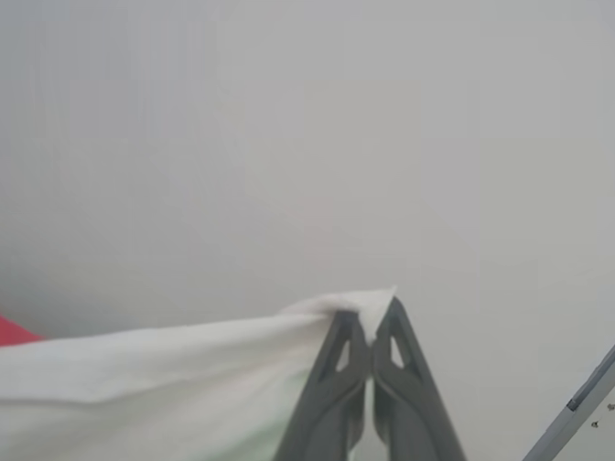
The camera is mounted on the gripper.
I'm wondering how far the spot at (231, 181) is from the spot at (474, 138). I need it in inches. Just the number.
11.2

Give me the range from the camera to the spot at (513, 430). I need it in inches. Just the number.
22.9

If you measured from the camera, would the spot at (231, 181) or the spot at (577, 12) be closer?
spot at (577, 12)

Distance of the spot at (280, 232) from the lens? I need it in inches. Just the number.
22.2

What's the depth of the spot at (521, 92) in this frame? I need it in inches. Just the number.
16.4

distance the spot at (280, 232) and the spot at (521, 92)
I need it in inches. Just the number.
12.3

